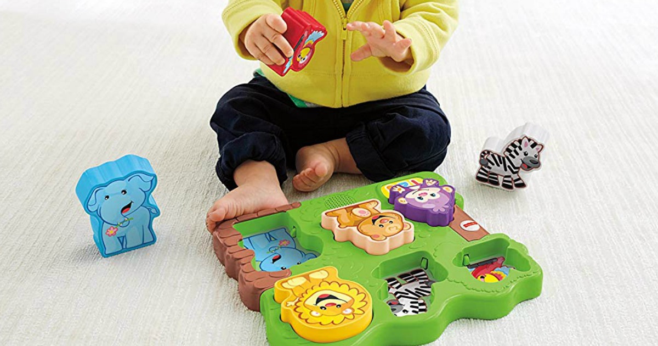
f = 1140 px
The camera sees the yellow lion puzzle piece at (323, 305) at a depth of 96.8 centimetres.
